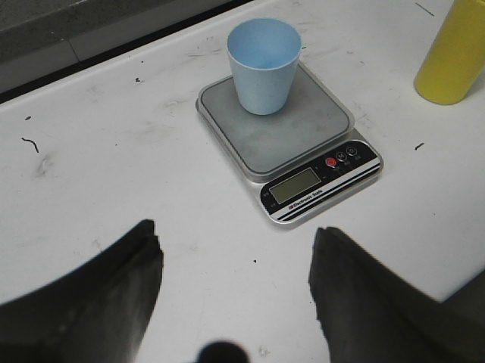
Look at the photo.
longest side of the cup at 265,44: 100 millimeters
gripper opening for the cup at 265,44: 63 millimeters
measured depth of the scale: 399 millimeters
